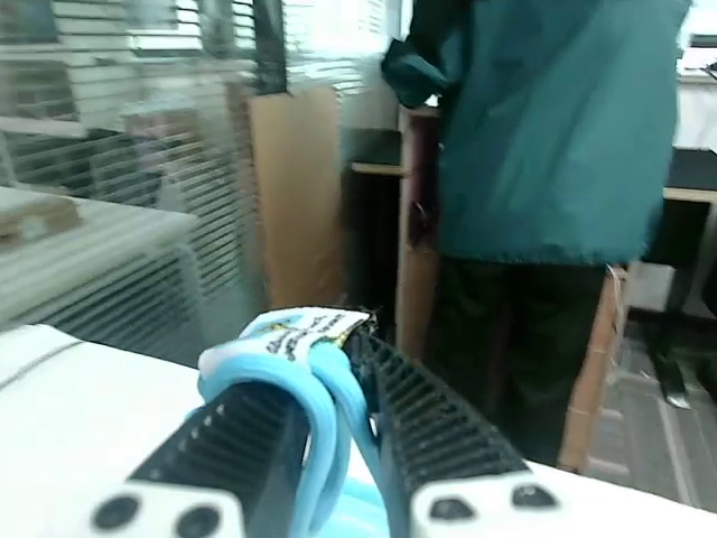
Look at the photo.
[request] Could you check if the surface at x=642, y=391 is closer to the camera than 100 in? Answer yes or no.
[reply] Yes.
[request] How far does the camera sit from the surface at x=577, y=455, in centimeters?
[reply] 138.8 cm.
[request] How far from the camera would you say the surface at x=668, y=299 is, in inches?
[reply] 80.1 in.
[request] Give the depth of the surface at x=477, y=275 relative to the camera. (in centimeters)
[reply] 103.6 cm.
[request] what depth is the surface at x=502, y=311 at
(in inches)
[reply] 42.7 in.
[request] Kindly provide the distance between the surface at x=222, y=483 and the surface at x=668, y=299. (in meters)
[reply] 2.303 m.
